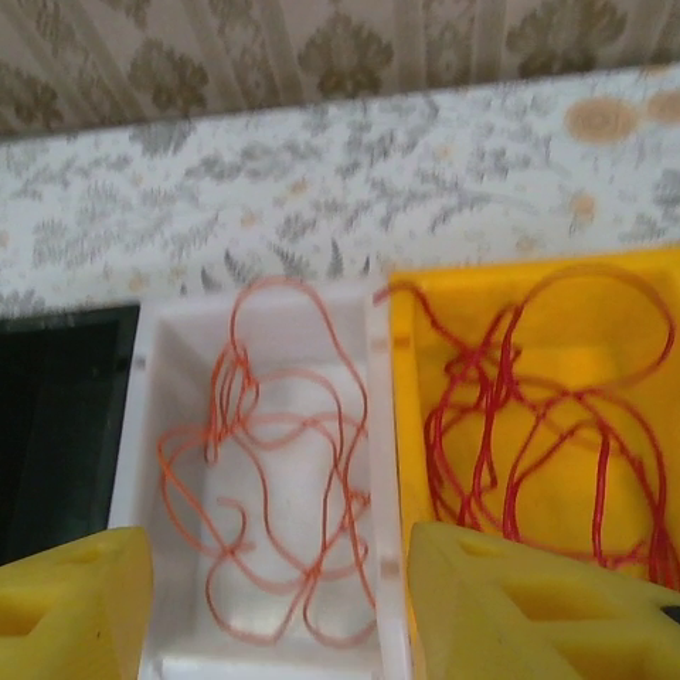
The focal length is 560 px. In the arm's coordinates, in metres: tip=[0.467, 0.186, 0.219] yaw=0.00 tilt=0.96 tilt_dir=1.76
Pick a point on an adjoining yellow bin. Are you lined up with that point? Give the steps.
Adjoining yellow bin: pixel (591, 329)
Where the gripper would land if lowered vertically: (366, 593)
Error right in the picture ≈ 0.114 m
Error up in the picture ≈ 0.115 m
Picture right, in the arm's axes = (cos(yaw), sin(yaw)) = (cos(0.00), sin(0.00)) = (1.000, 0.000)
Picture up, in the arm's axes = (-sin(yaw), cos(yaw)) = (0.000, 1.000)
Move = error right × picture right + error up × picture up = 0.114 × (1.000, 0.000) + 0.115 × (0.000, 1.000) = (0.114, 0.115) m
Target = tip + move = (0.467, 0.186) + (0.114, 0.115) = (0.581, 0.301) m
Length of the move = √(0.114² + 0.115²) = 0.162 m
Lined up (within 0.02 m)? 0.162 ≥ 0.02, so no
